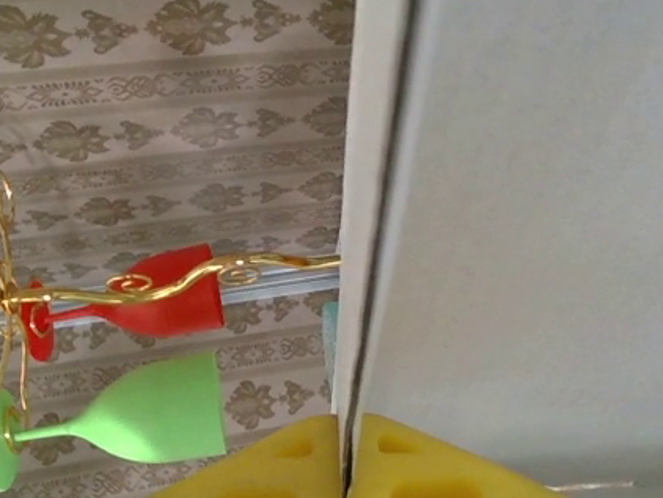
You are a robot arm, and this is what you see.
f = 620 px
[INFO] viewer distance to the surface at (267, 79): 22.9 inches
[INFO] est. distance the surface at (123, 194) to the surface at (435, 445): 27.0 inches
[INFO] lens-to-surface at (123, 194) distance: 28.0 inches
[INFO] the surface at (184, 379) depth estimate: 19.0 inches
